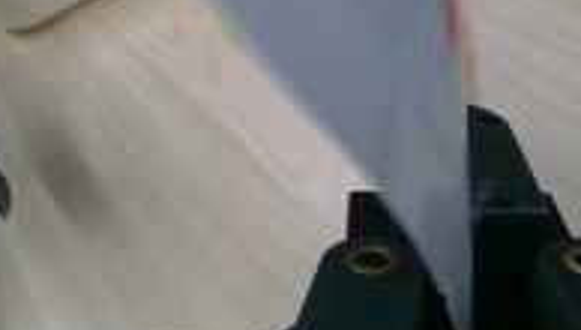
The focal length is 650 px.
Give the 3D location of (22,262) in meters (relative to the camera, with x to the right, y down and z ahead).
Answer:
(-0.113, 0.041, 0.301)

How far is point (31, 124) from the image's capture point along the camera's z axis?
343 mm

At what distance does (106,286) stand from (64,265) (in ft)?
0.077

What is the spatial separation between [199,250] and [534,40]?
7.52 inches

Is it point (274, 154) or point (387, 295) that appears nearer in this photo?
point (387, 295)

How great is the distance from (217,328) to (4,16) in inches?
8.29

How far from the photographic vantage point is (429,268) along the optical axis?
0.246 ft

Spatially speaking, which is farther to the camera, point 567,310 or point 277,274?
point 277,274

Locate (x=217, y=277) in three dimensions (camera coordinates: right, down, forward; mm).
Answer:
(-29, 45, 279)

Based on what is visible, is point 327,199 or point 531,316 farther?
point 327,199

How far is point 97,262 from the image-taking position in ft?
0.964

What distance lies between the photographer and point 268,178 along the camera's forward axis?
0.300 meters

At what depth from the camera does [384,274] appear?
0.230 feet

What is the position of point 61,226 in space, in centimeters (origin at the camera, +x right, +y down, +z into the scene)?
(-10.0, 2.6, 30.7)

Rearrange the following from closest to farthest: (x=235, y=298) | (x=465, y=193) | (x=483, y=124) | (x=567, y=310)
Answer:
(x=567, y=310), (x=465, y=193), (x=483, y=124), (x=235, y=298)

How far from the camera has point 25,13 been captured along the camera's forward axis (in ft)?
1.189

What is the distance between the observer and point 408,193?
0.250 ft

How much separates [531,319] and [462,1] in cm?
29.4

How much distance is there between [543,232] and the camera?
76 millimetres

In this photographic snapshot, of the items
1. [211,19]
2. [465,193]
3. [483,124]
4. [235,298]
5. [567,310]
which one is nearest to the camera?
[567,310]

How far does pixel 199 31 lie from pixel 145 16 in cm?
3.6

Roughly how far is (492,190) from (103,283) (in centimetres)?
23.5

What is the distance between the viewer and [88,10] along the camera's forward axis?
383 mm
